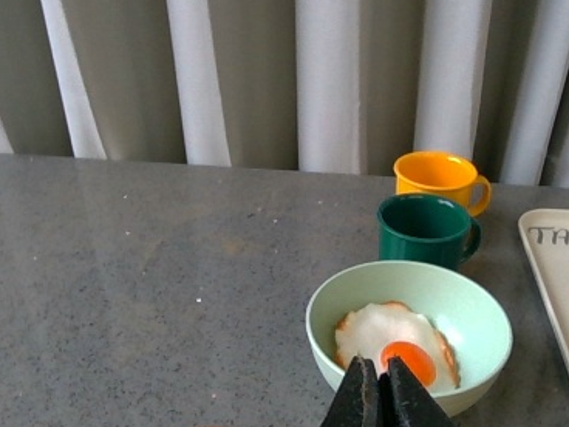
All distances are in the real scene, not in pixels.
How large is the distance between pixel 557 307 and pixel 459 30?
275 millimetres

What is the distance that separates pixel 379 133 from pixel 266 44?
153 mm

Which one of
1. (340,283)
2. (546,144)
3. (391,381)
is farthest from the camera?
(546,144)

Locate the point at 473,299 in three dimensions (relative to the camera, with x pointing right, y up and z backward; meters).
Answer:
(0.130, -0.059, -0.415)

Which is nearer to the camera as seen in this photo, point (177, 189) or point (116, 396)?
point (116, 396)

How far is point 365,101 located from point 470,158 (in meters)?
0.129

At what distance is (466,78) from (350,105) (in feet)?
0.388

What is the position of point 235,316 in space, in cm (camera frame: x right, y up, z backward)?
(-3.7, -8.0, -47.8)

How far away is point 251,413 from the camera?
15.39 inches

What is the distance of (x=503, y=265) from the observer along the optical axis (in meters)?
0.529

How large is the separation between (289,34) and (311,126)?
0.316 ft

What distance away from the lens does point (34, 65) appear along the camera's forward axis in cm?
70.9

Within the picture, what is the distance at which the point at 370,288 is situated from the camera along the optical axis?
0.439 m

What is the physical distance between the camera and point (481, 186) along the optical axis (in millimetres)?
576

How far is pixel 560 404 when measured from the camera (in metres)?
0.391

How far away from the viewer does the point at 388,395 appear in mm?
86

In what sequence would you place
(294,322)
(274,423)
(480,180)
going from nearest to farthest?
(274,423), (294,322), (480,180)

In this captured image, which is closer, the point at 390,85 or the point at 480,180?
the point at 480,180

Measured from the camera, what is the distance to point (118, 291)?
0.510 m

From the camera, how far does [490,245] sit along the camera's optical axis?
559 millimetres

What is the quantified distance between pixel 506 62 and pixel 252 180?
0.957 ft

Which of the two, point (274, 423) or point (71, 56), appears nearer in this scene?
point (274, 423)

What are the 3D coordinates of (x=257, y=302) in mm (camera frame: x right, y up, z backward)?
(-21, -71, -493)
